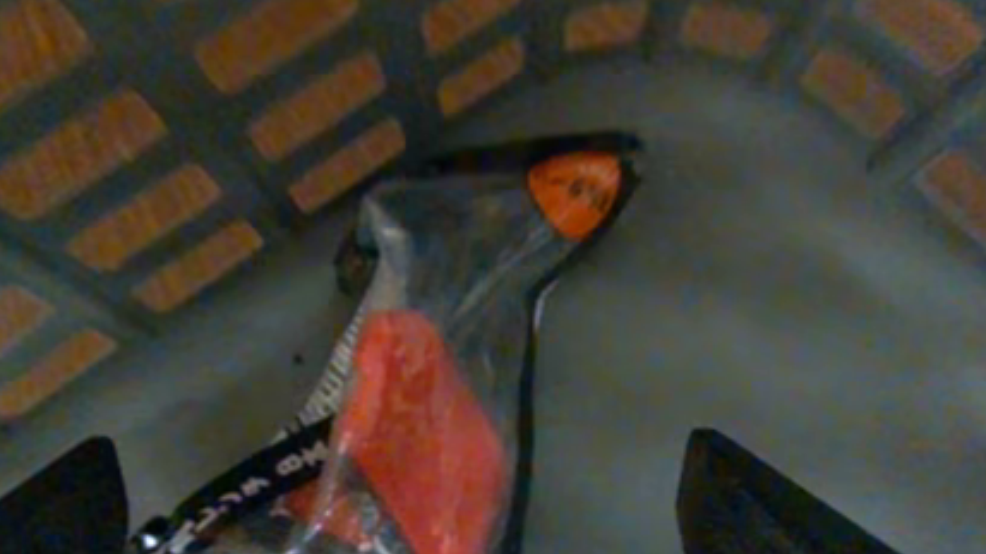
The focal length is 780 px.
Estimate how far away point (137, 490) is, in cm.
16.5
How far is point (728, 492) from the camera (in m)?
0.08
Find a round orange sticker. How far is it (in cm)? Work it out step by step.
Position in the image: (574, 183)
Edge pixels: (553, 159), (605, 212)
Size in the image = sqrt((605 - 553)^2 + (212 - 159)^2) = 74 px
Physical size: about 1.4 cm
Distance = focal length * physical size / size in the image = 780 * 1.4 / 74 = 14.8 cm
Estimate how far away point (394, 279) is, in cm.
13.7
